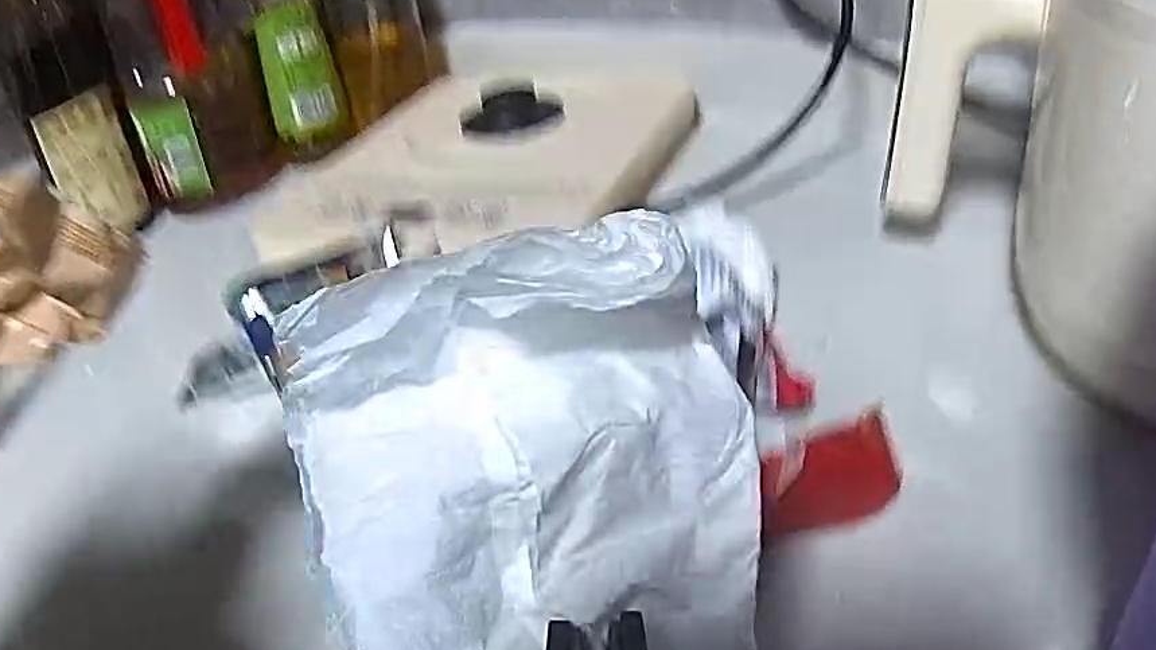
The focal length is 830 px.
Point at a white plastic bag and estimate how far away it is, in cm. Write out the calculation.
Location: (520, 429)
Opposite edges: (317, 563), (758, 480)
Apparent size = sqrt((758 - 317)^2 + (563 - 480)^2) = 449 px
Real size: about 7.4 cm
Depth = focal length * real size / apparent size = 830 * 7.4 / 449 = 13.7 cm
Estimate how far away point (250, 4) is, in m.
0.425
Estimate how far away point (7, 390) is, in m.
0.357
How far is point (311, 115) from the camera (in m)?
0.472
